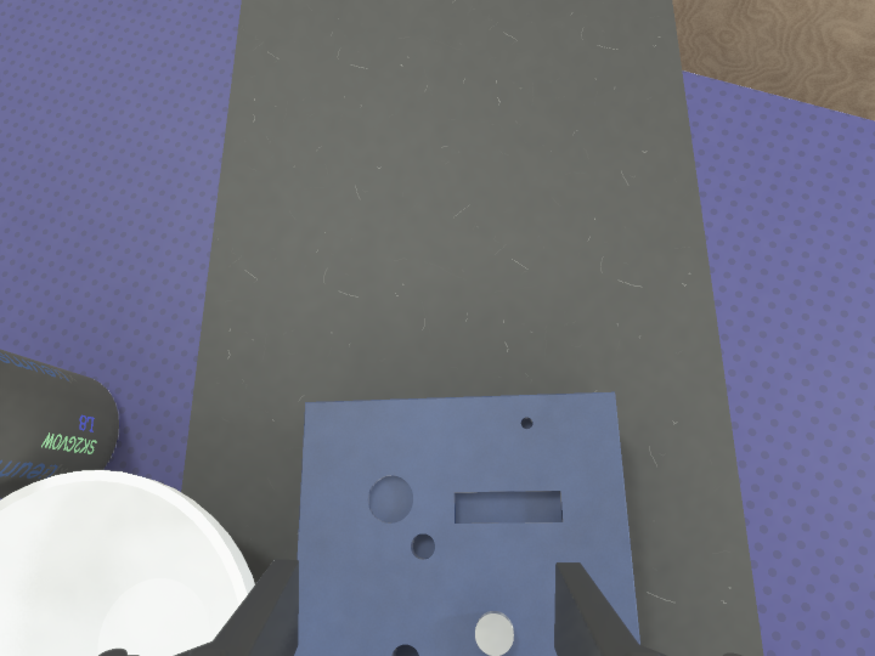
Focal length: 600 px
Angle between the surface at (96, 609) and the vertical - 54°
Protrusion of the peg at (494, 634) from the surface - 0.6 centimeters
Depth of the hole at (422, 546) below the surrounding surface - 0.6 centimeters
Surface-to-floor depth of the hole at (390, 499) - 0.3 centimeters
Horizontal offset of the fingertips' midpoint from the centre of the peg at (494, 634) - 2.7 centimeters
